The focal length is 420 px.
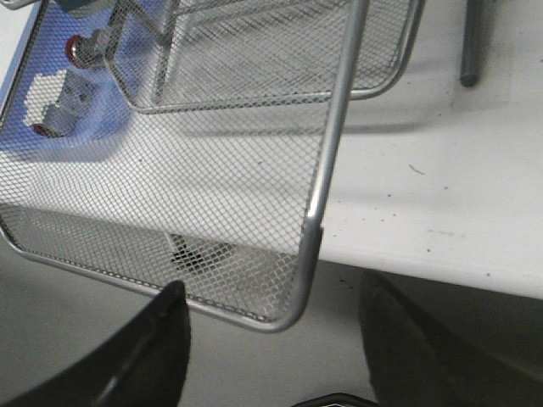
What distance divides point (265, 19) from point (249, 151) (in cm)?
11.2

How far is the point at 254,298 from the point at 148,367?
11.0cm

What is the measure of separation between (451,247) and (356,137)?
0.09m

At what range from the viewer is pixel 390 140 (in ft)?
0.87

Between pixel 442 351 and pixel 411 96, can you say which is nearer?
pixel 442 351

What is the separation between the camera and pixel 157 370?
0.276 feet

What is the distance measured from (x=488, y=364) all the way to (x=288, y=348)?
1.05m

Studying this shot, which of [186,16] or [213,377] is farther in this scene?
[213,377]

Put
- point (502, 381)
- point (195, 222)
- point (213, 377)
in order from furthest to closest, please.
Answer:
point (213, 377)
point (195, 222)
point (502, 381)

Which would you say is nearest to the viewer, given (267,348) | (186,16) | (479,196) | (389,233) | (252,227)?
(479,196)

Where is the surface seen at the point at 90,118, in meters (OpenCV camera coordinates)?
(-0.177, -0.075, 0.417)

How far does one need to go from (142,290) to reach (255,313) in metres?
0.07

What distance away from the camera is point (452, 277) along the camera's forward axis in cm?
22.5

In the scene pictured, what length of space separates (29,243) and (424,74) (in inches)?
10.94

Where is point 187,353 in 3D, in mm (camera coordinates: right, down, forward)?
(-21, 41, 107)

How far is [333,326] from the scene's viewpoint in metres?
0.99

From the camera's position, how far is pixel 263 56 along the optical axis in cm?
33.1

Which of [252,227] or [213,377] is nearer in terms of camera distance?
[252,227]

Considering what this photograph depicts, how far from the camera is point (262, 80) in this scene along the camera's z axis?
0.33 m

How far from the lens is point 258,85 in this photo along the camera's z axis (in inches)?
12.80

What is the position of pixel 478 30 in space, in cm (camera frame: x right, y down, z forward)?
(12.2, -9.5, 24.6)

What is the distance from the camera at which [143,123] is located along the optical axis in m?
0.40

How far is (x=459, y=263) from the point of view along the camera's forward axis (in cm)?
22.3
